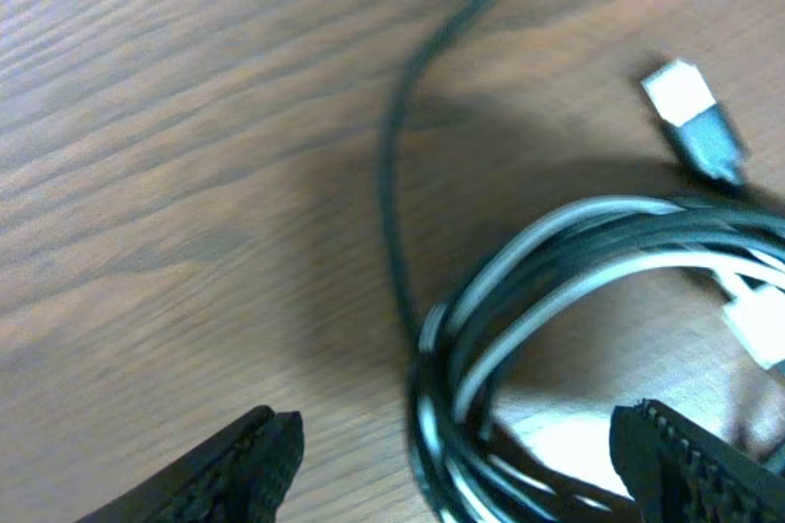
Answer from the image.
Question: Tell me the along-axis distance from the gripper's tips to the black USB plug. Answer in cm. Roughly is fine. Tell me briefly.
Answer: 6 centimeters along the approach axis.

Question: For alignment with the black USB plug, is a left correction of the hand required? Reply YES or NO.
Answer: NO

